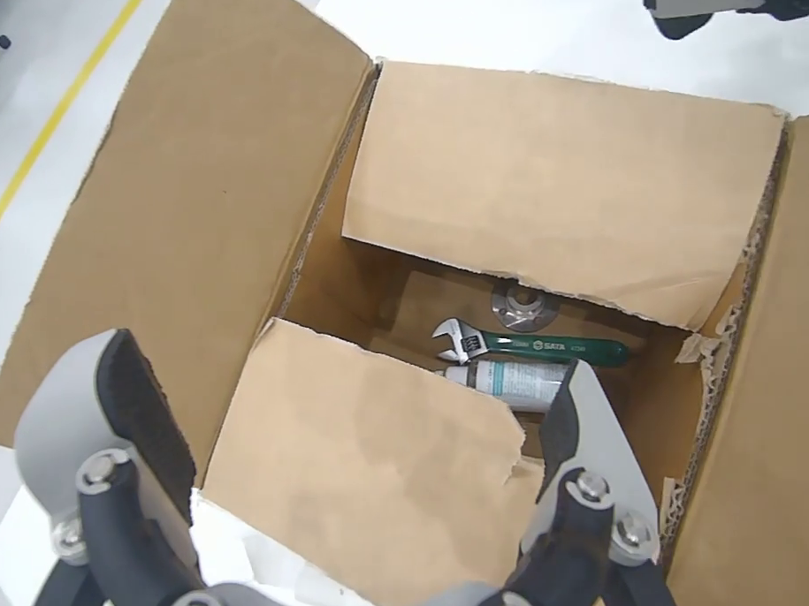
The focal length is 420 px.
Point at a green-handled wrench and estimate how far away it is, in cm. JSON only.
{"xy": [468, 344], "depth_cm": 35.4}
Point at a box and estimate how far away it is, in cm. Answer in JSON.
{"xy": [319, 201], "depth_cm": 27.7}
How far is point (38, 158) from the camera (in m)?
1.72
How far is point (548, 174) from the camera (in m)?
0.24
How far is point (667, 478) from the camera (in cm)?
18.8
